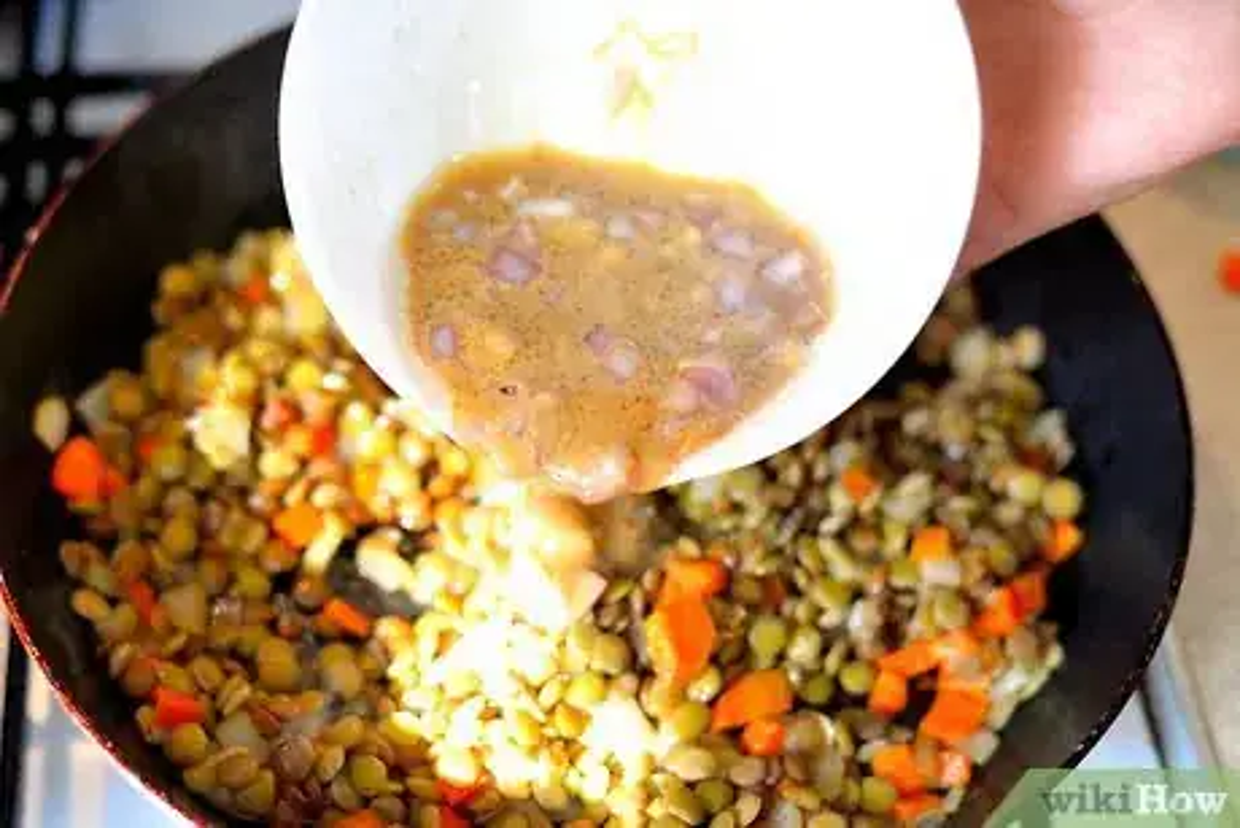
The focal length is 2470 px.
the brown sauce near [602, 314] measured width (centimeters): 7.4
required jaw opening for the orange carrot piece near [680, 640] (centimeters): 1.3
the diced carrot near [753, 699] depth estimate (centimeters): 47.5
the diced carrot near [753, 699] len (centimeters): 1.7
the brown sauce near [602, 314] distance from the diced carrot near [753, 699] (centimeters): 8.4
